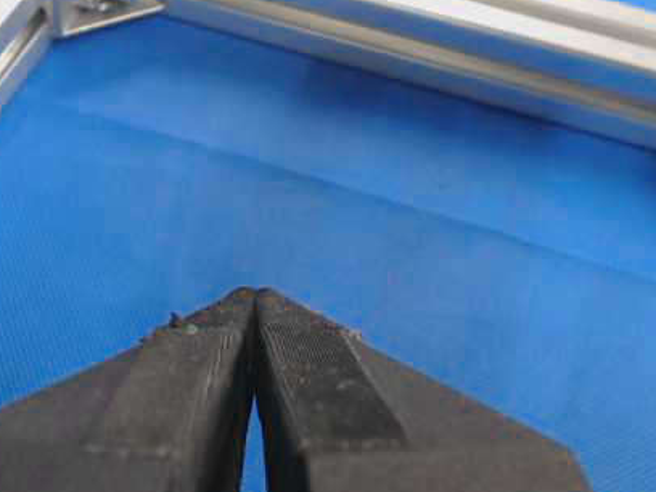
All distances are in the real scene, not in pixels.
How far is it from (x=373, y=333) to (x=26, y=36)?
15.2cm

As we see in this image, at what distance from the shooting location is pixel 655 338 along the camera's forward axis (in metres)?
0.28

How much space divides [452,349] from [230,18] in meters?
0.14

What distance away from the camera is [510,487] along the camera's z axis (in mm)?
71

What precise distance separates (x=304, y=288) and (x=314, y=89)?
0.268ft

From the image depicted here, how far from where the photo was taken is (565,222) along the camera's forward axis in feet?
0.98

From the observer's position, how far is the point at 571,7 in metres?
0.32

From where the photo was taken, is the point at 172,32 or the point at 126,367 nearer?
the point at 126,367

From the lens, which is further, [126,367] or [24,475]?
[126,367]

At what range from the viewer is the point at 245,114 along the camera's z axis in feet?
1.04

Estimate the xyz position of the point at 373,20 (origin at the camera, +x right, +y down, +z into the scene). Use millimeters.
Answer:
(14, -71, 326)

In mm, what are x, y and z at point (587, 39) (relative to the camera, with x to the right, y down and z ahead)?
(77, -61, 314)

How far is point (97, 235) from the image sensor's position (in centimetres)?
27.8

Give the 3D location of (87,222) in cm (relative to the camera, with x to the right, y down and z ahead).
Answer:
(-6.7, -0.7, 28.0)

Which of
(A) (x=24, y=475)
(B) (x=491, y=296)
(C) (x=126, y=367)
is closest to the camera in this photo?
(A) (x=24, y=475)

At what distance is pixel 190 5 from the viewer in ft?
1.11

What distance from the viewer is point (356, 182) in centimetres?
30.1

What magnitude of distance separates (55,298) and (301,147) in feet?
0.29

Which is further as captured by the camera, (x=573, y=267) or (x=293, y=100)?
(x=293, y=100)

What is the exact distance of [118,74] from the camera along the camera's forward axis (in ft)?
1.06

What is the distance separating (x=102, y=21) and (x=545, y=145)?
0.481ft

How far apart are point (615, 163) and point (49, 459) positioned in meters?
0.27

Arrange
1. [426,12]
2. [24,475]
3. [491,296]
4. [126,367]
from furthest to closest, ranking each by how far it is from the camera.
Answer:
[426,12] > [491,296] > [126,367] > [24,475]
